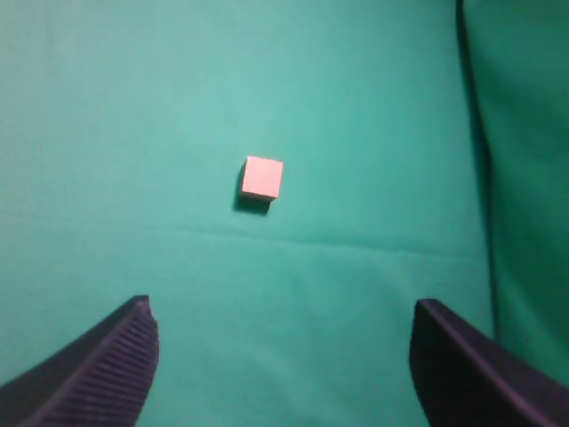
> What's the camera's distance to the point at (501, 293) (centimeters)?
39.9
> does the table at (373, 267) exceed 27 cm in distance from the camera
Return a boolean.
true
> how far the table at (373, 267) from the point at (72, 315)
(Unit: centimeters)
24.5
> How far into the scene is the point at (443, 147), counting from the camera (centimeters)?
41.9
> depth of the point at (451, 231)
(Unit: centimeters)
40.5
